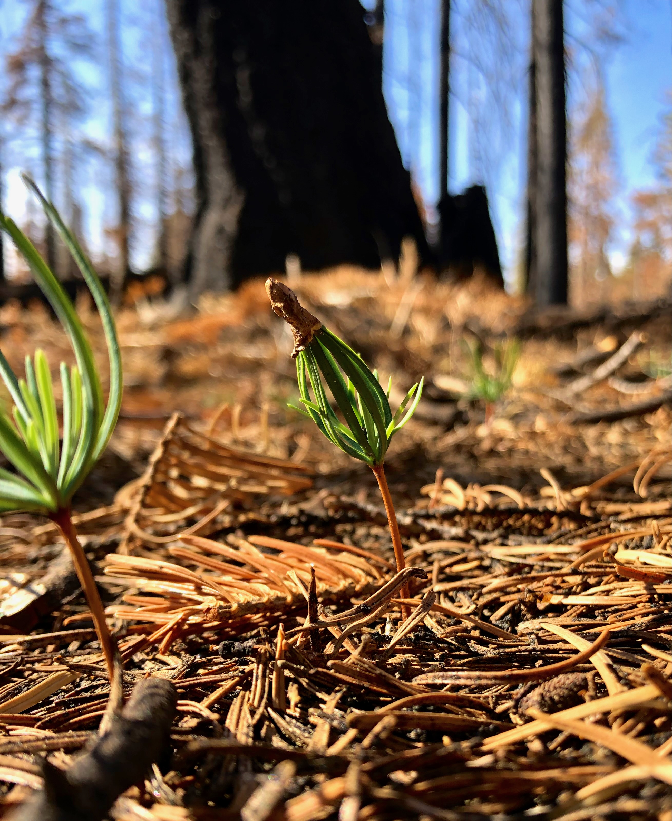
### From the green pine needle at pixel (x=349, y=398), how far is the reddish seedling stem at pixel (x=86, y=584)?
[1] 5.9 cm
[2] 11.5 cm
[1] 5.9 cm

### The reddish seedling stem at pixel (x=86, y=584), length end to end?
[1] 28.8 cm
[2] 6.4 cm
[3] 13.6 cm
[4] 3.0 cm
[4] 3.0 cm

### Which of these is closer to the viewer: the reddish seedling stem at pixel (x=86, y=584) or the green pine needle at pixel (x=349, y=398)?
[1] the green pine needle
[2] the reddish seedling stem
[2] the reddish seedling stem

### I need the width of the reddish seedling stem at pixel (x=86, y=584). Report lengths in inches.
0.1 in

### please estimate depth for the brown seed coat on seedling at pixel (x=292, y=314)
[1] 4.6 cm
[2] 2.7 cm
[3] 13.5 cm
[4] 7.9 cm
[3] 13.5 cm

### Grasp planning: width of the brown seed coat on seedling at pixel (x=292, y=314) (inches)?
0.2 in

